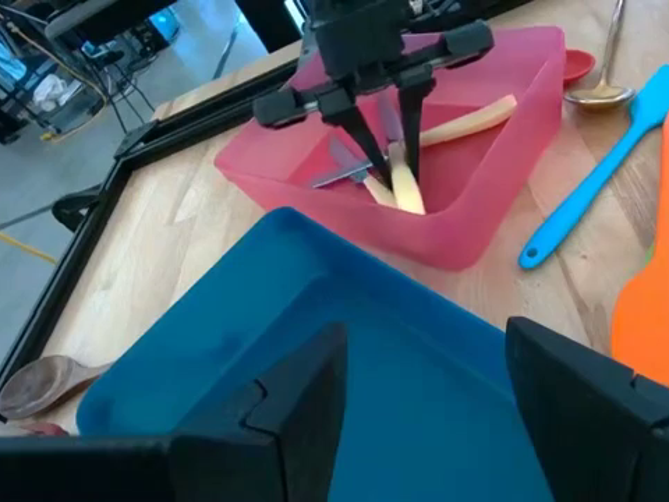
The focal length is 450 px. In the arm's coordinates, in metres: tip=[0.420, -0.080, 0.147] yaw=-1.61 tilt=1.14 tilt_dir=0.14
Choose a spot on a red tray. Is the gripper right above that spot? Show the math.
Red tray: pixel (510, 140)
Spot straight below the gripper: (516, 497)
Offset right in the picture ≈ 0.044 m
Offset up in the picture ≈ 0.186 m
Picture right, in the arm's axes = (cos(yaw), sin(yaw)) = (cos(-1.61), sin(-1.61)) = (-0.039, -0.999)
Picture up, in the arm's axes = (-sin(yaw), cos(yaw)) = (0.999, -0.039)
Move = offset right × picture right + offset up × picture up = 0.044 × (-0.039, -0.999) + 0.186 × (0.999, -0.039) = (0.184, -0.051) m
Target = tip + move = (0.420, -0.080) + (0.184, -0.051) = (0.604, -0.131) m
Length of the move = √(0.184² + (-0.051)²) = 0.191 m
Lined up (within 0.02 m)? 0.191 ≥ 0.02, so no
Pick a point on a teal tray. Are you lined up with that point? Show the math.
Teal tray: pixel (225, 324)
Spot straight below the gripper: (516, 497)
Offset right in the picture ≈ -0.175 m
Offset up in the picture ≈ 0.124 m
Picture right, in the arm's axes = (cos(yaw), sin(yaw)) = (cos(-1.61), sin(-1.61)) = (-0.039, -0.999)
Picture up, in the arm's axes = (-sin(yaw), cos(yaw)) = (0.999, -0.039)
Move = offset right × picture right + offset up × picture up = -0.175 × (-0.039, -0.999) + 0.124 × (0.999, -0.039) = (0.131, 0.170) m
Target = tip + move = (0.420, -0.080) + (0.131, 0.170) = (0.551, 0.090) m
Length of the move = √(0.131² + 0.170²) = 0.215 m
Lined up (within 0.02 m)? 0.215 ≥ 0.02, so no
